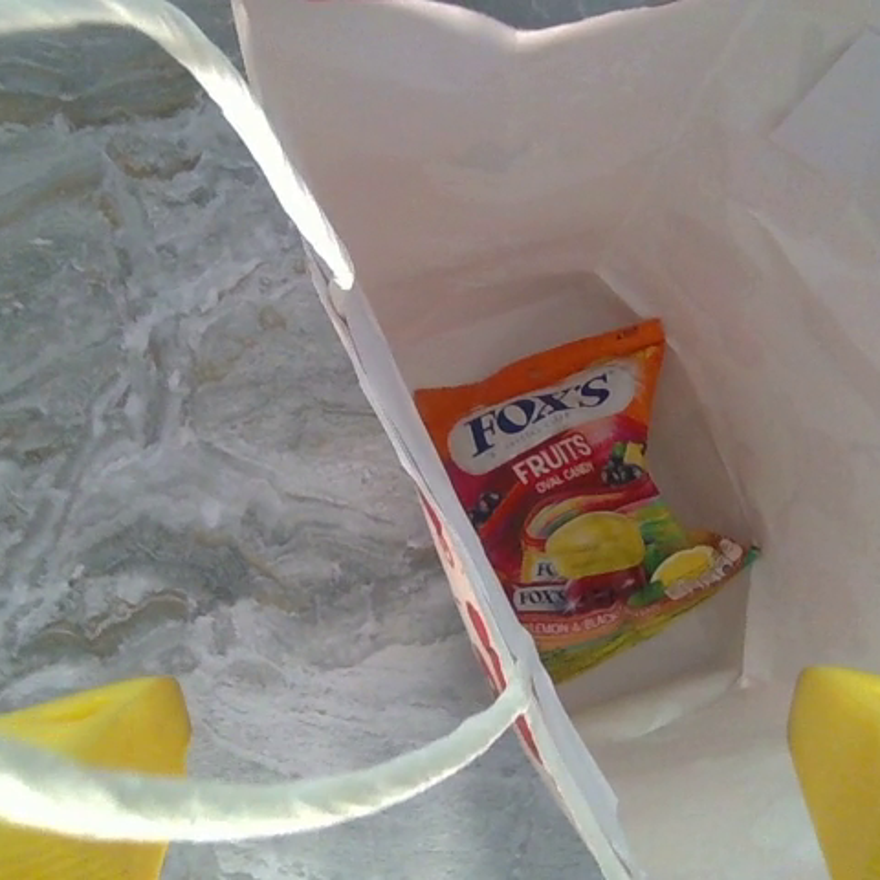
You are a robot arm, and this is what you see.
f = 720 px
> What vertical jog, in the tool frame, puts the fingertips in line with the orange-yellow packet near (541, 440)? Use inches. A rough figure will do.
Down: 3 in.
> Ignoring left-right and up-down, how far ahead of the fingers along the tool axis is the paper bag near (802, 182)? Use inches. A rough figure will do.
6 in.
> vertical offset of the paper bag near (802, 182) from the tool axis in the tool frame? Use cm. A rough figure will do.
Up: 5 cm.
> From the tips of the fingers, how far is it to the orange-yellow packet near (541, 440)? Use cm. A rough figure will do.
25 cm.
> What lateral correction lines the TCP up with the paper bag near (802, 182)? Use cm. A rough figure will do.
Right: 9 cm.
